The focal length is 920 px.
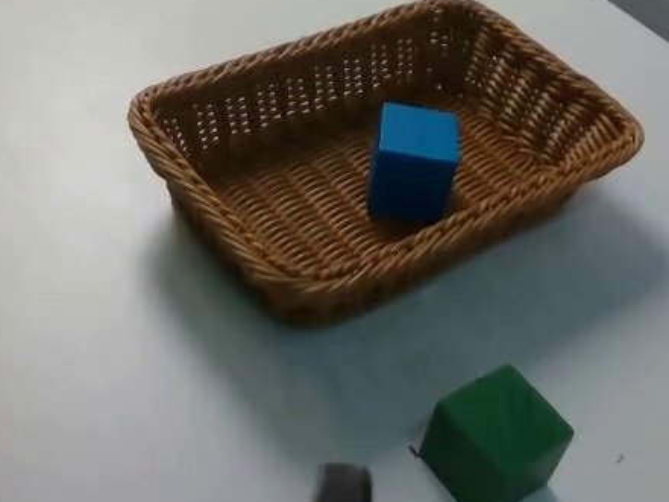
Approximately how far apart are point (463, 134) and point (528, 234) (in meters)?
0.097

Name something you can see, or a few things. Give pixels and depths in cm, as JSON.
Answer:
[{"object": "basket", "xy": [217, 217], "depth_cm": 50.0}, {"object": "blue cube", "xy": [411, 161], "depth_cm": 57.0}, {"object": "green cube", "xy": [498, 443], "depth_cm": 44.6}]

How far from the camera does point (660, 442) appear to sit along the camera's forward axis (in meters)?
0.527

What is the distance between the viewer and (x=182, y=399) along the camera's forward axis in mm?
499

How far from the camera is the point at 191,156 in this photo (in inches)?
23.92

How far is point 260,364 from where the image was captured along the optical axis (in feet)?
1.716

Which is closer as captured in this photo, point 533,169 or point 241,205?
point 241,205

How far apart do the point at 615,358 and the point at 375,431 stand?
0.163 meters

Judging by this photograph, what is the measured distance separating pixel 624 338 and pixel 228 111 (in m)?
0.290

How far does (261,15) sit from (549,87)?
25.1cm

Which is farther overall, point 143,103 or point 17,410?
point 143,103

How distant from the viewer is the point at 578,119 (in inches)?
25.50

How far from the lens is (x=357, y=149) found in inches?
25.73

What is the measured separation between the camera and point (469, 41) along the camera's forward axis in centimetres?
70.3

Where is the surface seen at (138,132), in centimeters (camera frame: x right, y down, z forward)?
(-11.5, -7.0, 54.3)

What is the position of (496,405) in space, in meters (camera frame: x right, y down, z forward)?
(0.081, 0.077, 0.461)

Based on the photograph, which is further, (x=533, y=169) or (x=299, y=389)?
(x=533, y=169)

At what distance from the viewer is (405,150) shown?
0.570 m
